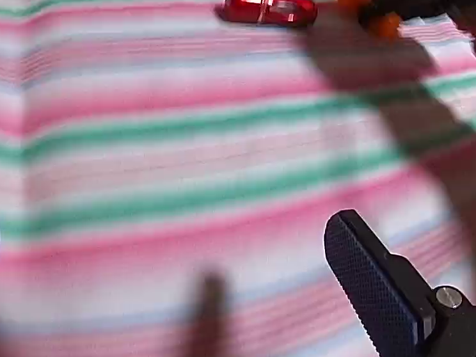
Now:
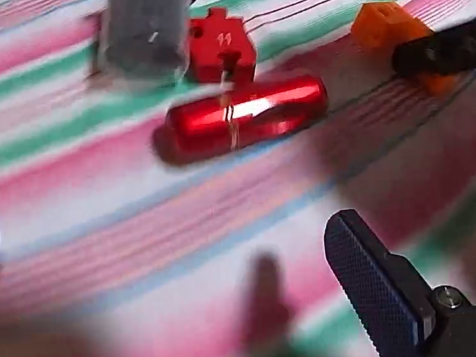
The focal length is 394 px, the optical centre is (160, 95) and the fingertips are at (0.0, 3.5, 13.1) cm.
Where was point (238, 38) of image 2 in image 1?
out of view
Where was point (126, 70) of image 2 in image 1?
out of view
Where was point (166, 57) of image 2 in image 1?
out of view
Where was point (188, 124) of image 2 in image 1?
out of view
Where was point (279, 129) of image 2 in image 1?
[288, 19]
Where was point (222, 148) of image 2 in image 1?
[254, 17]
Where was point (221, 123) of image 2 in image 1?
[257, 3]
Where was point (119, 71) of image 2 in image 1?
out of view
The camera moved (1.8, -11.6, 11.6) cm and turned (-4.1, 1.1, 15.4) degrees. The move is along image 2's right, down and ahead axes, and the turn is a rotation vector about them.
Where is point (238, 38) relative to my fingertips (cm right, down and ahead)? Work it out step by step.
Match in image 1: out of view, so can't triangulate
Depth ~ 19.9 cm
Right of the camera ~ 4.1 cm
Down from the camera ~ -2.9 cm
From the fingertips = (right, down, depth) - fingertips = (4.1, -2.9, 19.9) - (0.0, 3.5, 13.1) = (4.1, -6.4, 6.8) cm
Between the fingers? no
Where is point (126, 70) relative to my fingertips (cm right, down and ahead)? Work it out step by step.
Match in image 1: out of view, so can't triangulate
Depth ~ 19.3 cm
Right of the camera = (x - centre x) * depth / focal length = (126 - 160) * 19.3 / 394 = -1.7 cm
Down from the camera = (y - centre y) * depth / focal length = (70 - 95) * 19.3 / 394 = -1.2 cm
From the fingertips = (right, down, depth) - fingertips = (-1.7, -1.2, 19.3) - (0.0, 3.5, 13.1) = (-1.7, -4.7, 6.2) cm
Between the fingers? no
